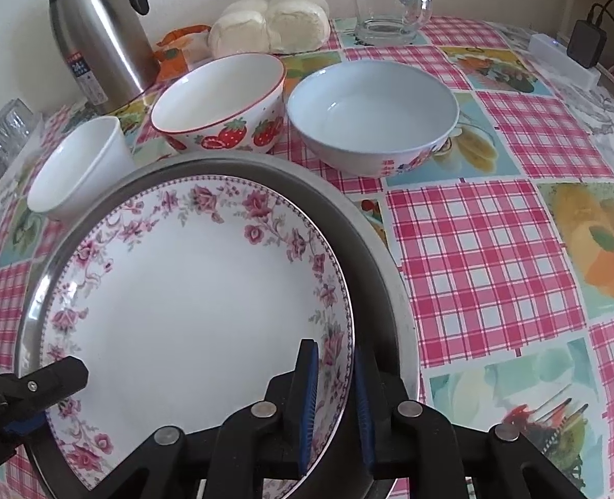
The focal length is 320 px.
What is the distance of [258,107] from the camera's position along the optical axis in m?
0.20

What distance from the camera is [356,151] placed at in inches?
6.50

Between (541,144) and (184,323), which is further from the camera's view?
(541,144)

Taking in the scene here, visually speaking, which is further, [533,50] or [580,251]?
[533,50]

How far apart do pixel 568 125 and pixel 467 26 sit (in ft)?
0.82

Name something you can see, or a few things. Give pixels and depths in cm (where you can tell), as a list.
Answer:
- strawberry bowl (221,103): 26.8 cm
- wide steel basin (373,280): 12.4 cm
- plain white bowl (77,165): 26.4 cm
- steel thermos (98,31)
- glass mug (386,5)
- pale blue bowl (371,114): 22.1 cm

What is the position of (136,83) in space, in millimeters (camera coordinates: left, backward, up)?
(252, -369, 244)

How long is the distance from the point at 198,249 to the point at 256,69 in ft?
0.56

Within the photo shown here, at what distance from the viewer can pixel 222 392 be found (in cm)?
14.0

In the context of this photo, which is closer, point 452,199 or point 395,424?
point 395,424

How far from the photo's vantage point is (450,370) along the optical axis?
0.15 meters

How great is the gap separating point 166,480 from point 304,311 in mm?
101

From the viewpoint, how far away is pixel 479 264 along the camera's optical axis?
0.18 meters

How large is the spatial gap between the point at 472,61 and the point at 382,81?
7.57 inches

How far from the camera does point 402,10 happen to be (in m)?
0.29

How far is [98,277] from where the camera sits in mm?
169

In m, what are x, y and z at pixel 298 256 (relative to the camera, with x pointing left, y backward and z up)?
(0.004, -0.150, -0.004)

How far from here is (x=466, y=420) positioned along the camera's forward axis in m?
0.13
